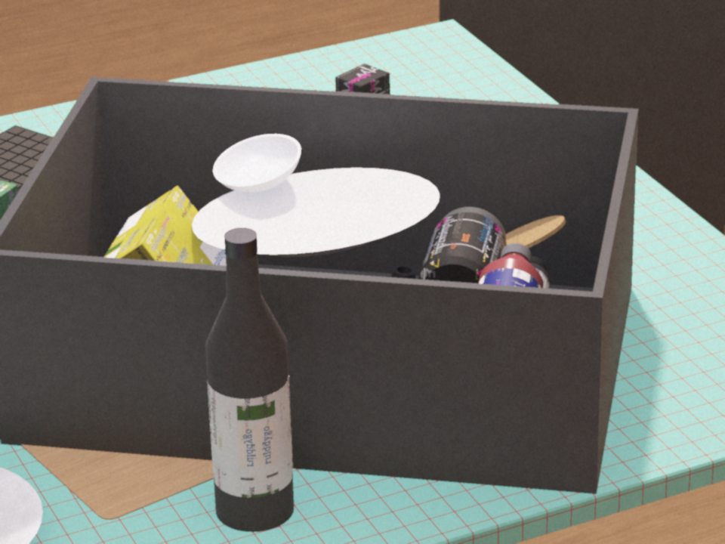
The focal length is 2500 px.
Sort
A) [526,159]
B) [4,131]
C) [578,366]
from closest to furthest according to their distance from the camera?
[578,366]
[526,159]
[4,131]

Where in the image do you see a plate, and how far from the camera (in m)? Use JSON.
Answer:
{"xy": [321, 211], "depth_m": 2.610}

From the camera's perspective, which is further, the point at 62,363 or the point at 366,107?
the point at 366,107

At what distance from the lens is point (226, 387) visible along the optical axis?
229.6 centimetres

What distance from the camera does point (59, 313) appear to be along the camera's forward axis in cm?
242.0

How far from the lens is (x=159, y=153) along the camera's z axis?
276.5 cm

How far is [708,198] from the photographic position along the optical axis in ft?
14.211

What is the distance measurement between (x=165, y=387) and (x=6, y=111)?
2.851 meters

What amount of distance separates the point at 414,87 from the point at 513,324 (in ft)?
3.038

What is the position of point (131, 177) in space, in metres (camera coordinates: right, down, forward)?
(-0.258, -0.105, 2.787)

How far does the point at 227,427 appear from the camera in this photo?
2.318 meters

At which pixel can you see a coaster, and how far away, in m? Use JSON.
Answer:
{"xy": [535, 231], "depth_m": 2.640}

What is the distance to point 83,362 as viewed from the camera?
2444mm

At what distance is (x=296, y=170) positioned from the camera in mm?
2745

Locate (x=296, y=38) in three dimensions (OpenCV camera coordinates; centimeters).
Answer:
(-14.5, -51.2, 548.8)

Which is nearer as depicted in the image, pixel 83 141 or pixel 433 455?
pixel 433 455

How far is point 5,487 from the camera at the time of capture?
7.929 ft

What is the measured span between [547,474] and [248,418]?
1.010 ft

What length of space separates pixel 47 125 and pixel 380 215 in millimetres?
711
